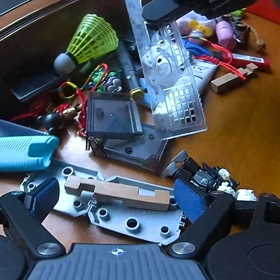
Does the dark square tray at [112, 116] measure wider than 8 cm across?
no

